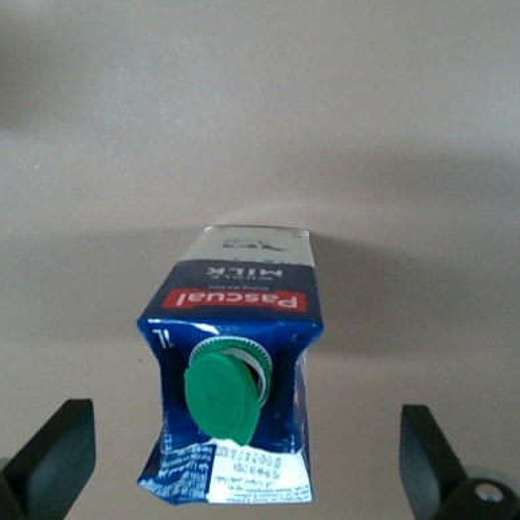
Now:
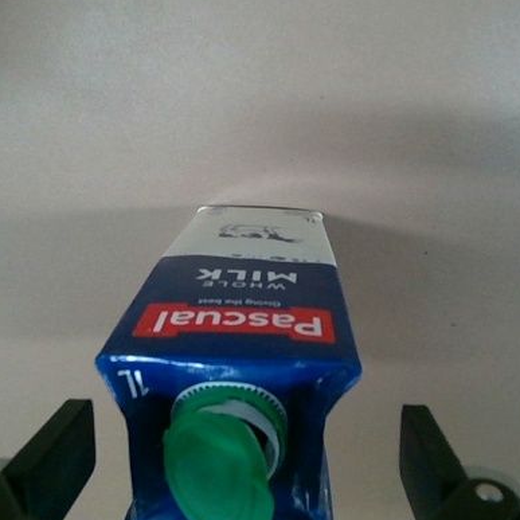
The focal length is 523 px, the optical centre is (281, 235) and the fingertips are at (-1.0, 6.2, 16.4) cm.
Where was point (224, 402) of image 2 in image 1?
[227, 349]
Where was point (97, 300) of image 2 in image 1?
[118, 306]
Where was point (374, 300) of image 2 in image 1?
[354, 304]
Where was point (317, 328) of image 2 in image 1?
[294, 303]
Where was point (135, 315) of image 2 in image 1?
[162, 295]
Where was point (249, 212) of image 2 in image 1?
[247, 230]
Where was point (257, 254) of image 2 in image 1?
[252, 258]
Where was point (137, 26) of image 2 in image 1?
[156, 80]
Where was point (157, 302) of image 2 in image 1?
[178, 288]
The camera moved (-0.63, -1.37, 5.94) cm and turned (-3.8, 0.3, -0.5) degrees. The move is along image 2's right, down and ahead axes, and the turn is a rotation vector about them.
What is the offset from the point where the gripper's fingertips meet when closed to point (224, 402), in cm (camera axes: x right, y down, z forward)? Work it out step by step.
Match in image 1: (227, 349)
Lens distortion: small
With the camera's turn undone = (227, 349) rotated by (3.8, -0.3, 0.5) degrees = (224, 313)
Shift in y = 313 - 402 = -89 px
Pixels from centre = 313 - 235 = 78 px
Depth = (focal length × move down - pixels from centre × move ahead) / shift = (523 × (-1.37) - 78 × 5.94) / (-89) = (-716.51 - 463.32) / (-89) = -1179.83 / (-89) = 13.3 cm
Right of the camera = (x - centre x) × depth / focal length = (224 - 281) × 13.3 / 523 = -1.4 cm
Down from the camera = (y - centre y) × depth / focal length = (402 - 235) × 13.3 / 523 = 4.2 cm
Offset = (right, down, depth) - fingertips = (-1.4, 4.2, 13.3) - (-1.0, 6.2, 16.4) = (-0.4, -2.0, -3.1) cm
Between the fingers? no
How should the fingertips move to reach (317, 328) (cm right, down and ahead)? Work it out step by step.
Match in image 1: (294, 303)
Lens distortion: small
With the camera's turn undone = (294, 303) rotated by (3.8, -0.3, 0.5) degrees = (291, 268)
Shift in y = 268 - 328 = -60 px
Pixels from centre = 268 - 235 = 33 px
Depth = (focal length × move down - pixels from centre × move ahead) / shift = (523 × (-1.37) - 33 × 5.94) / (-60) = (-716.51 - 196.02) / (-60) = -912.53 / (-60) = 15.2 cm
Right of the camera = (x - centre x) × depth / focal length = (317 - 281) × 15.2 / 523 = 1.0 cm
Down from the camera = (y - centre y) × depth / focal length = (328 - 235) × 15.2 / 523 = 2.7 cm
Offset = (right, down, depth) - fingertips = (1.0, 2.7, 15.2) - (-1.0, 6.2, 16.4) = (2.0, -3.5, -1.2) cm
Between the fingers? no
